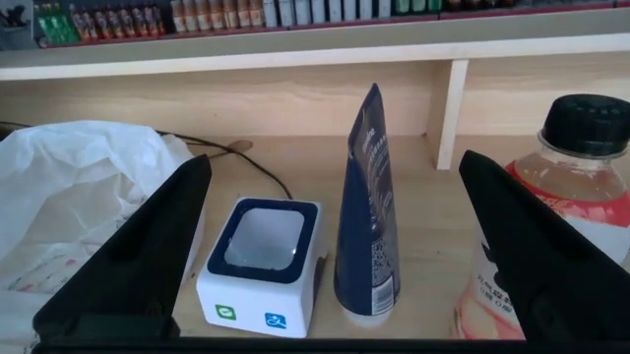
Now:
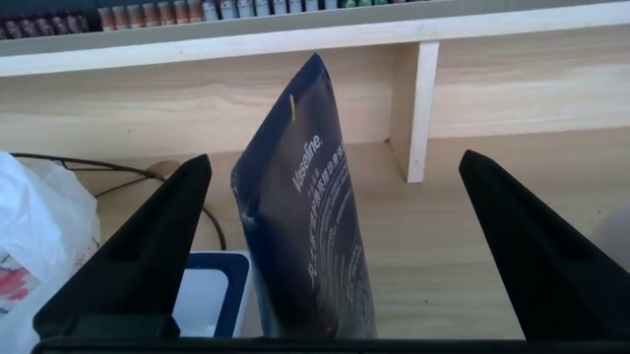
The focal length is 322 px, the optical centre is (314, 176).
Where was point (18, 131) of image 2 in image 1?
[134, 111]
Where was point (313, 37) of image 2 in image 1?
[369, 53]
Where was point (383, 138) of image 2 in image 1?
[420, 132]
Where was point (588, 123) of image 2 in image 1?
hidden
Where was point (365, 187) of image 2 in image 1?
[401, 170]
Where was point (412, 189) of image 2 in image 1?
[441, 174]
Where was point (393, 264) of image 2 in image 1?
[417, 227]
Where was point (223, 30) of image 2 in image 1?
[301, 44]
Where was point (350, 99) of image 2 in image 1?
[395, 99]
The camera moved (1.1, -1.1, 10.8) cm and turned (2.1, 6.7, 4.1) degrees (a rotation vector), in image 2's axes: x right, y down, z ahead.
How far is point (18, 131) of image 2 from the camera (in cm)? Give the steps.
Match in image 1: (134, 111)
Lens distortion: small
With the camera's turn undone = (134, 111) rotated by (-2.1, -6.7, -4.1) degrees = (78, 134)
Parallax in x = 78 − 18 = 60 px
Pixels from centre = 78 − 314 = -236 px
Depth = (focal length × move right − pixels from centre × move ahead) ÷ parallax = (322 × 1.1 − (-236) × 10.8) ÷ 60 = (354.2 − (-2548.8)) ÷ 60 = 2903 ÷ 60 = 48.4 cm
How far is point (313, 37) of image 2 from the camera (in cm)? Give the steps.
Match in image 1: (369, 53)
Lens distortion: small
With the camera's turn undone = (369, 53) rotated by (-2.1, -6.7, -4.1) degrees = (322, 65)
Parallax in y = 65 − 37 = 28 px
Pixels from centre = 65 − 176 = -111 px
Depth = (focal length × move down − pixels from centre × move ahead) ÷ parallax = (322 × (-1.1) − (-111) × 10.8) ÷ 28 = (-354.2 − (-1198.8)) ÷ 28 = 844.6 ÷ 28 = 30.2 cm
